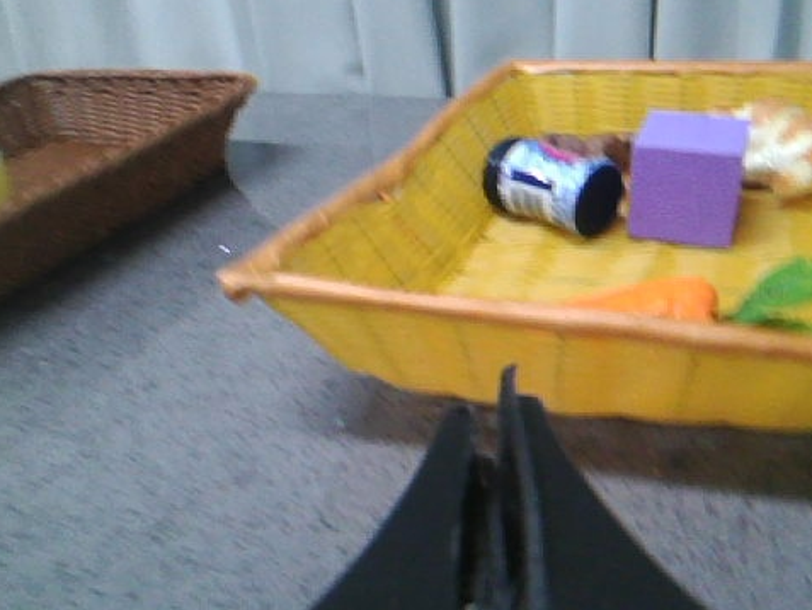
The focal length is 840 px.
I'm wondering whether the purple block located at (685, 154) is less wide than 0.1m. Write 1 for yes and 0 for no.
1

Between the carrot located at (678, 299) and the purple block located at (685, 154), what's the distance? Tell me briefly.
0.14m

Can you see whether the yellow basket located at (406, 241) or the carrot located at (678, 299) is farther from the camera? Answer in a sentence.
The farther one is the yellow basket.

camera to the purple block located at (685, 154) distance pls
Answer in a sentence.
The depth is 0.46m.

